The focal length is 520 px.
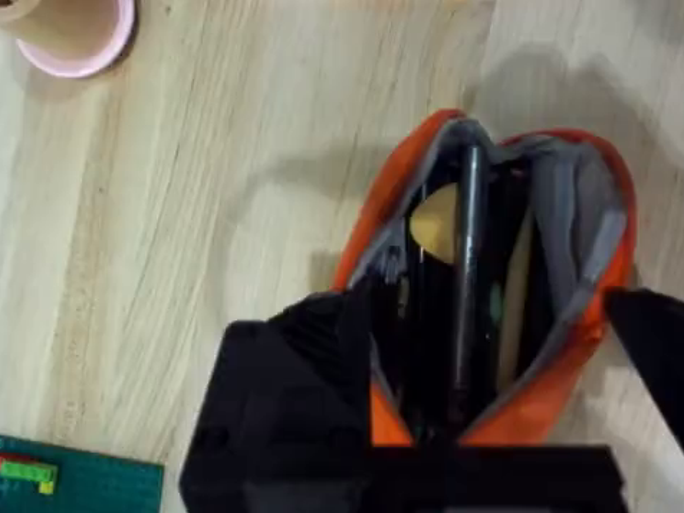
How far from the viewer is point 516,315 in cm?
25.4

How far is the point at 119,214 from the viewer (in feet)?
1.092

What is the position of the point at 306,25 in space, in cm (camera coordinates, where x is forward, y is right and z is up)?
(31.0, -2.0, 13.5)

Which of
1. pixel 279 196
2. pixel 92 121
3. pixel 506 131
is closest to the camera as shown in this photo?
pixel 506 131

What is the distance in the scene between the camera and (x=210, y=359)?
32.4 centimetres

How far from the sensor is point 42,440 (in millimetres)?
345

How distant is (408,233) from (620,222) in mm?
97

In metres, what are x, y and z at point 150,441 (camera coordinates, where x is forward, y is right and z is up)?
(0.332, -0.119, -0.116)

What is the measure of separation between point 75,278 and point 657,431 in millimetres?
357

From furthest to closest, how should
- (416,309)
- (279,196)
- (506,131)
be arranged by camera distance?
(279,196) → (506,131) → (416,309)

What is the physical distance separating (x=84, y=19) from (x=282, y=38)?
10.8cm

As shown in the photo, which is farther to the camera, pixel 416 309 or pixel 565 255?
pixel 416 309

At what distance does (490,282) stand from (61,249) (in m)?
0.265

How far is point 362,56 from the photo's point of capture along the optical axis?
304 millimetres

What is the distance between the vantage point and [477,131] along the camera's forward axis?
25.0cm

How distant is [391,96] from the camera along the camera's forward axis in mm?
302

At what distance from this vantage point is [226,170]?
32.0 centimetres

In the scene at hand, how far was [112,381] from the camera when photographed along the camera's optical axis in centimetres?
33.6

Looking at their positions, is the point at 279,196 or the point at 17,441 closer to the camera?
the point at 279,196

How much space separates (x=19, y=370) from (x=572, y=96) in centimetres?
37.6

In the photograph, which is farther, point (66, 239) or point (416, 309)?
point (66, 239)

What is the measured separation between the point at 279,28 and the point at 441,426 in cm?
24.1

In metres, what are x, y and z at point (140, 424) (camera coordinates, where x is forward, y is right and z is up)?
(0.333, -0.125, -0.105)
